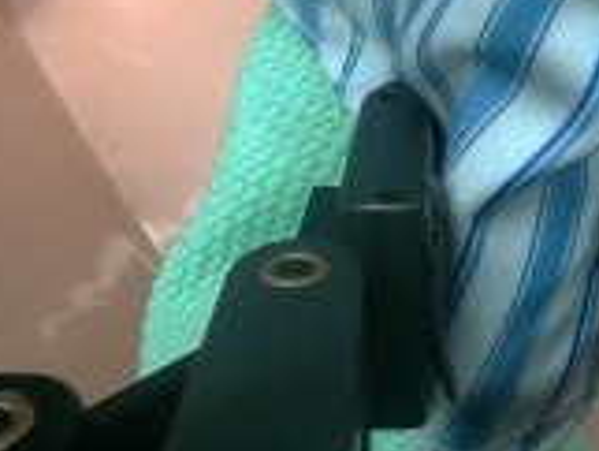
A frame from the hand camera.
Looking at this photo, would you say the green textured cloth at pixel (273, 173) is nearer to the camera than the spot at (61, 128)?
yes
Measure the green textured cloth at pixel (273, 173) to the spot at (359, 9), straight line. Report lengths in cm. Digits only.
2.7
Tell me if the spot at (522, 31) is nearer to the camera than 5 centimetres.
no
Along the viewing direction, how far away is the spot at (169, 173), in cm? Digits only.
23.5
